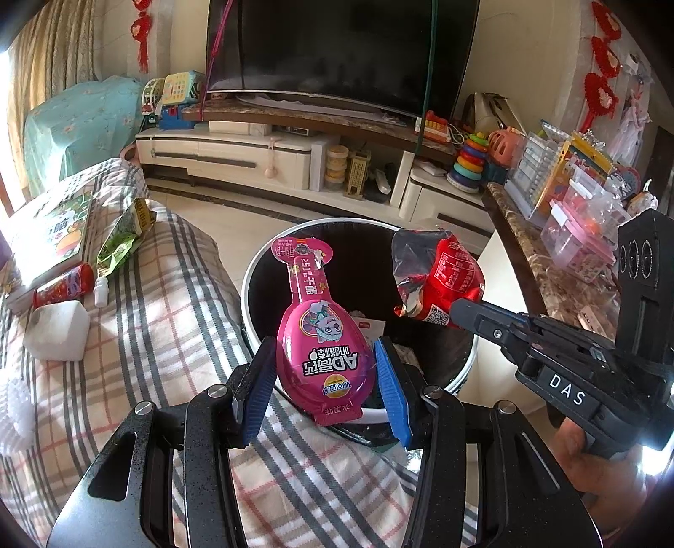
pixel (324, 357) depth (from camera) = 106 millimeters.
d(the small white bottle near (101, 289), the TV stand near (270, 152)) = 967 millimeters.
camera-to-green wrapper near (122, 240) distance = 223 millimeters.
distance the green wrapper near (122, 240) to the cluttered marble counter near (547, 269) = 670 millimeters.
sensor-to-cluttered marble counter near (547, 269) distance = 364 millimeters.
